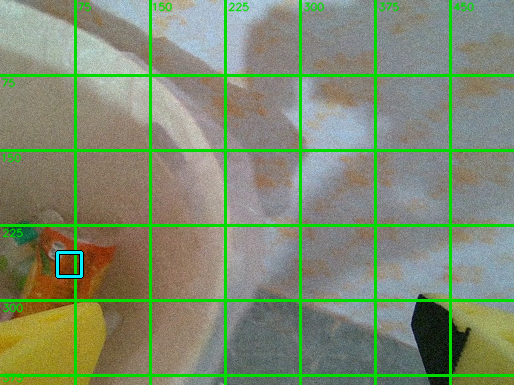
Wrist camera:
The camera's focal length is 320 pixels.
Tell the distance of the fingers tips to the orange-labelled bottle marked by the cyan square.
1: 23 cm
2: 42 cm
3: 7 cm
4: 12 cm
1
